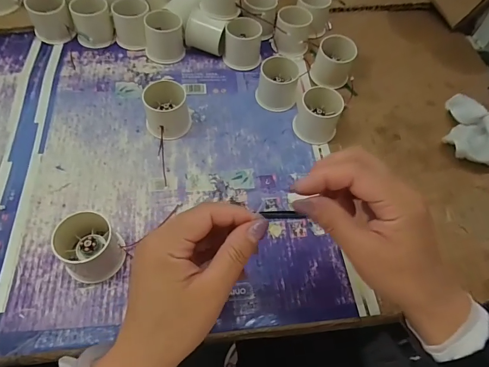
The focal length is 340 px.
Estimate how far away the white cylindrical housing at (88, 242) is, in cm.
32.7
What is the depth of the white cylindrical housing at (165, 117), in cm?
41.6
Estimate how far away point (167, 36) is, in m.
0.46
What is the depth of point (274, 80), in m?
0.43
